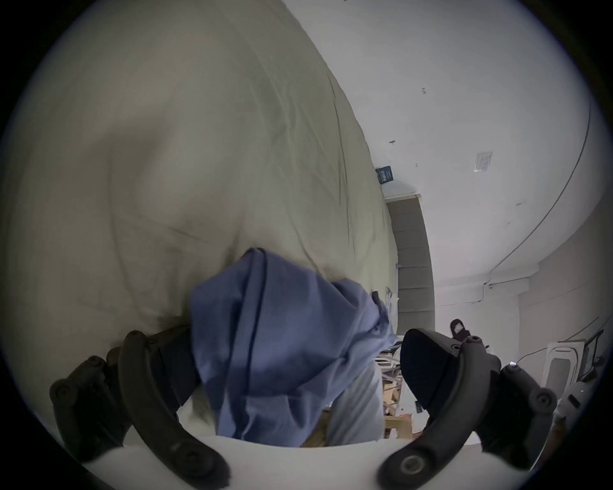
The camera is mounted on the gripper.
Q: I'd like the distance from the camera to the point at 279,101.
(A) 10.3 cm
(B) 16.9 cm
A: B
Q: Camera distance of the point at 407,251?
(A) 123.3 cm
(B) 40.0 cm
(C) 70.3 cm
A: A
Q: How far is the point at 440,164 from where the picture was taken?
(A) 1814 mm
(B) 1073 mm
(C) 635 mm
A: B
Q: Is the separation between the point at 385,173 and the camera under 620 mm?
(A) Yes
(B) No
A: B
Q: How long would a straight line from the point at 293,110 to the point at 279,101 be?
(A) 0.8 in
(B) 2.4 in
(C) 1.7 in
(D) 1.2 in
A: D
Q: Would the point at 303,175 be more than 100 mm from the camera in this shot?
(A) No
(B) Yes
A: B
